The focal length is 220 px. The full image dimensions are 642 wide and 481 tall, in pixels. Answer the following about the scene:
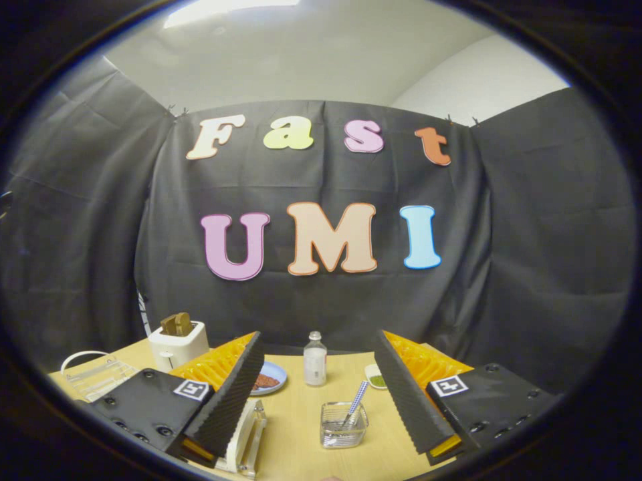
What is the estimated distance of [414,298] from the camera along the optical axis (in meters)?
0.849

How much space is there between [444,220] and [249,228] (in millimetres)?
898

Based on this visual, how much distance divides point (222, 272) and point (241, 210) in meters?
0.316

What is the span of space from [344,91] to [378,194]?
7.312 feet

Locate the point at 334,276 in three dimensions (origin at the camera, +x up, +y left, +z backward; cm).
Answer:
(-16.4, -5.2, -86.8)

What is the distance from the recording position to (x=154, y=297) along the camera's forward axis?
804 mm

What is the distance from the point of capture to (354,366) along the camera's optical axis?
1.989 feet

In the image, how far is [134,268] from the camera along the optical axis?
82.8 centimetres

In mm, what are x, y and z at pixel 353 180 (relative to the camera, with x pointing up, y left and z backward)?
(315, -146, -951)

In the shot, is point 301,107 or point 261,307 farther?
point 301,107

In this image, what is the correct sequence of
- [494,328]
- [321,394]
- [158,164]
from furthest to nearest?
[158,164], [494,328], [321,394]

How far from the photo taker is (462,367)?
0.235ft

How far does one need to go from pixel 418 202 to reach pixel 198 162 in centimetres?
110.5

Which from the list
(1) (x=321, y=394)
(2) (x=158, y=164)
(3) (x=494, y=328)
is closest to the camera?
(1) (x=321, y=394)

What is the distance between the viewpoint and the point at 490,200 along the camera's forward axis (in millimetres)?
939

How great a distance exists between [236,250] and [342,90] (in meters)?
2.581

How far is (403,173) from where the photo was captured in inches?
38.29

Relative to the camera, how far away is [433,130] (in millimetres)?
1042

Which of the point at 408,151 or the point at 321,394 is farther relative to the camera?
the point at 408,151

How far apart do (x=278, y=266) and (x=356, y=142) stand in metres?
0.781

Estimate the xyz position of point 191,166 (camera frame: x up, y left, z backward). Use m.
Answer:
(0.445, 0.657, -0.918)

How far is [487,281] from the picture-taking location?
2.842ft

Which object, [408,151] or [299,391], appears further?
[408,151]
